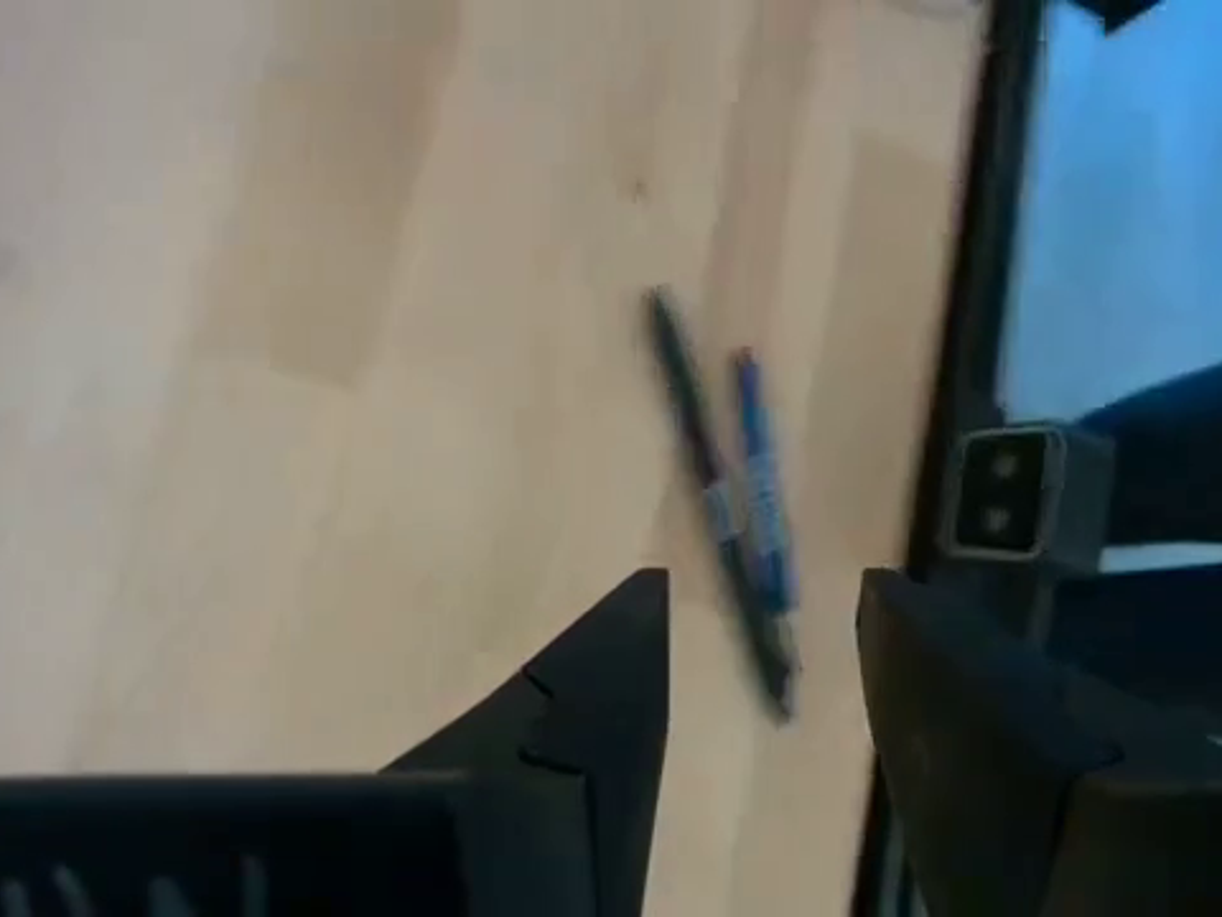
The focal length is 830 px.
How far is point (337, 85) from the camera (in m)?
0.24
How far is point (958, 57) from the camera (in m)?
0.32
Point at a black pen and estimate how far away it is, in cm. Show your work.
Position in the image: (765, 627)
Edge pixels: (650, 290), (791, 711)
Size in the image = √((791 - 650)² + (711 - 290)²) = 444 px
Physical size ≈ 14.2 cm
Depth = focal length · physical size / size in the image = 830 · 14.2 / 444 = 26.5 cm
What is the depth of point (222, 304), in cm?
22.1
